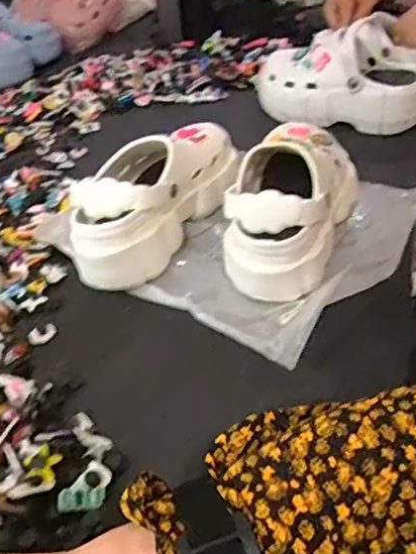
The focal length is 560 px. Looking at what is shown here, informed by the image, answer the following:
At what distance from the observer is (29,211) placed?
27.85 inches

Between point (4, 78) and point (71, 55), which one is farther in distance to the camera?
point (71, 55)

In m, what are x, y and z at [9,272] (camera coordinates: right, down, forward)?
(-0.214, -0.005, 0.604)

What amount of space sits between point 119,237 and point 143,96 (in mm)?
534

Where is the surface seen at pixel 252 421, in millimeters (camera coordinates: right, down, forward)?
(24, 80, 315)

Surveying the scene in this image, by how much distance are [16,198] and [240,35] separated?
0.75 meters

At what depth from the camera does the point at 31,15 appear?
1290mm

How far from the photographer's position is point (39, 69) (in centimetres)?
118.5

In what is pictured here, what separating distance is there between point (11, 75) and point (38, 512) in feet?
3.10

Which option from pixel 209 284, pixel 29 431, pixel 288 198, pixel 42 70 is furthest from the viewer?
pixel 42 70

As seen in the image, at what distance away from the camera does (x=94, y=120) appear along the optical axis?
3.054ft

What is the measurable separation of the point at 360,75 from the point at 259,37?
51.2cm

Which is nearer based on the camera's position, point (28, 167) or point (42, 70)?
point (28, 167)

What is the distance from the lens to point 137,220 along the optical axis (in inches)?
21.45

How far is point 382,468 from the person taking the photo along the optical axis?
0.27 metres

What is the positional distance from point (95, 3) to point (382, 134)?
2.549 feet

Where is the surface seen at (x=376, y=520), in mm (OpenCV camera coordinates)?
(78, 113, 265)

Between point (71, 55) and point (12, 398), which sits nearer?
point (12, 398)

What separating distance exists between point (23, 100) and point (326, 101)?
0.53m

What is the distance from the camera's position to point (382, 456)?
0.27 m

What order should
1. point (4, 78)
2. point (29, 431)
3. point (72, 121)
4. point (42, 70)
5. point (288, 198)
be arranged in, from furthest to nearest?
point (42, 70)
point (4, 78)
point (72, 121)
point (288, 198)
point (29, 431)

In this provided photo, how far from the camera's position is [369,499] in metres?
0.27

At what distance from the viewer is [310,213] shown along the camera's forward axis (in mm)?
515
